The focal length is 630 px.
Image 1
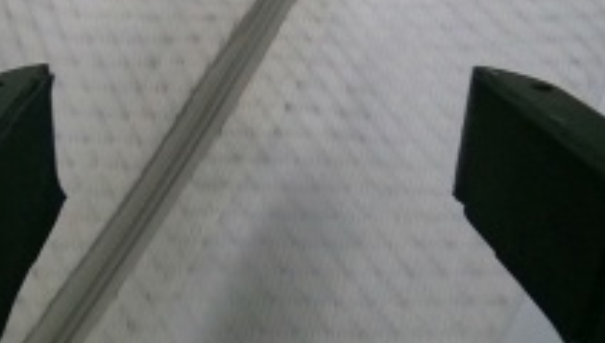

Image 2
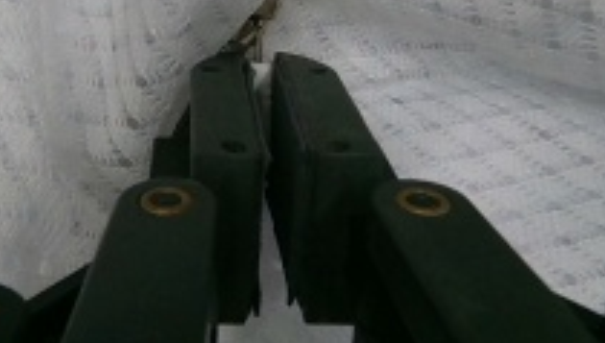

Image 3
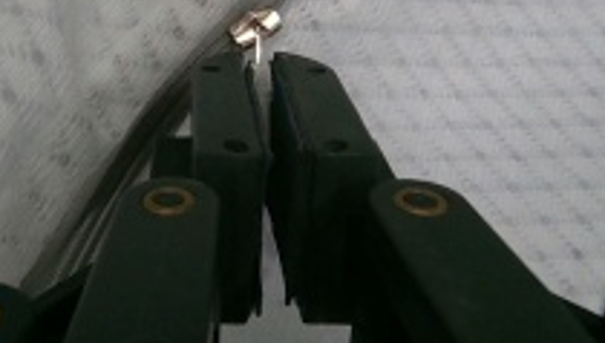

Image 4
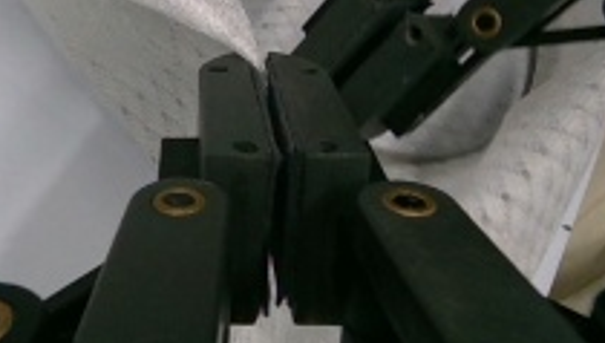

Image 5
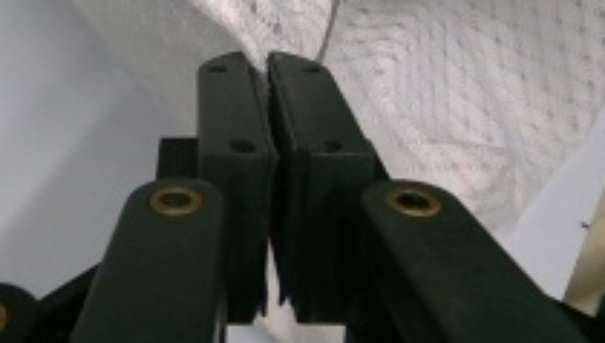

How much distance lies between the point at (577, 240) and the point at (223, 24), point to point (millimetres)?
119mm
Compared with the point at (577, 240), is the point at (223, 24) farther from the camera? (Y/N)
N
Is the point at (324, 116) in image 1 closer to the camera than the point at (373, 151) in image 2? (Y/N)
N
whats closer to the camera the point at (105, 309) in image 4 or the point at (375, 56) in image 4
the point at (105, 309) in image 4
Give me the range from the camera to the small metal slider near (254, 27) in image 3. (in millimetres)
113mm
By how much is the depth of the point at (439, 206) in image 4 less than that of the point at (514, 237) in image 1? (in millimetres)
23mm
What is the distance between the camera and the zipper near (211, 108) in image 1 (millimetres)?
152mm
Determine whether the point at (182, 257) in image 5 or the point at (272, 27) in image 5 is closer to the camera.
the point at (182, 257) in image 5
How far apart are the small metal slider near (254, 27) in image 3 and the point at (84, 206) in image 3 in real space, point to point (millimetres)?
44mm
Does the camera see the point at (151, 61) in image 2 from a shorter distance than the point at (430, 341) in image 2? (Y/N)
N
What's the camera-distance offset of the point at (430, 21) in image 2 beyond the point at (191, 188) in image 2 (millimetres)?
43mm
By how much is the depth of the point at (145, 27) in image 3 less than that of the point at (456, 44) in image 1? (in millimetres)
64mm
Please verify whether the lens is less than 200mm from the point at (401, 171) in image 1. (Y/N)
Y
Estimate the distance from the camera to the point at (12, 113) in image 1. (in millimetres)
82mm
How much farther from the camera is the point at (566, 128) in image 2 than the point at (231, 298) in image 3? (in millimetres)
43mm
